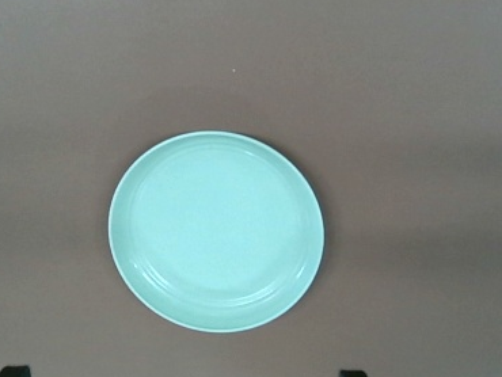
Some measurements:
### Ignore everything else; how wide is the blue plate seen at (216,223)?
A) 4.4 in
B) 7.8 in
B)

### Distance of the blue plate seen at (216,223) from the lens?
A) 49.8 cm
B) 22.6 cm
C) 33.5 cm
A)

